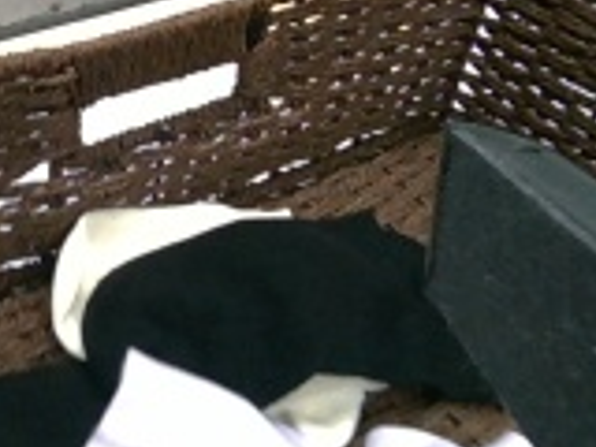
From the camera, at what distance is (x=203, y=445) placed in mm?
256

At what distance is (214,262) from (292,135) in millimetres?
90

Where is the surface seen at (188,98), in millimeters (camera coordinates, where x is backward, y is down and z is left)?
(-334, -52, 46)

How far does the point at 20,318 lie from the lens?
0.322 meters

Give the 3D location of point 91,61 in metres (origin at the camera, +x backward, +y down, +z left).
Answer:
(-0.289, -0.060, 0.076)

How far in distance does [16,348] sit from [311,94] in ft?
0.570

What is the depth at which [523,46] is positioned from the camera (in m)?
0.417

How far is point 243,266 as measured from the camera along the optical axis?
1.063 feet

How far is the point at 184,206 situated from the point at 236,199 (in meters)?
0.036

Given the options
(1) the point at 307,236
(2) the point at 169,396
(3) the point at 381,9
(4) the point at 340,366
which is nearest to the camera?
(2) the point at 169,396

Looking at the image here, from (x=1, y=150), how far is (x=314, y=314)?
0.428 ft

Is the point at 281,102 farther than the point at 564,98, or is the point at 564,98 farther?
the point at 564,98

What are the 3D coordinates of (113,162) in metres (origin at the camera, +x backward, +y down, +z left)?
(-0.326, -0.025, 0.076)

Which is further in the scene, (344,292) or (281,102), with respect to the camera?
(281,102)

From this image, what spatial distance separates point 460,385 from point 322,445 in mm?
61

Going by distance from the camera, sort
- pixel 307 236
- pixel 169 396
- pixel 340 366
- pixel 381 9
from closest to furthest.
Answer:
1. pixel 169 396
2. pixel 340 366
3. pixel 307 236
4. pixel 381 9

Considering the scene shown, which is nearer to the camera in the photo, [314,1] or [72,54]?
[72,54]

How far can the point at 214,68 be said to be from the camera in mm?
333

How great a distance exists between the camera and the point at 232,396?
0.283 m

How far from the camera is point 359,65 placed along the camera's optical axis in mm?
392

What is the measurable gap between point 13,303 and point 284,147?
0.147m

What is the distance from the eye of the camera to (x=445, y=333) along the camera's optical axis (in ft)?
1.137

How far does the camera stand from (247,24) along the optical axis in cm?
33.1
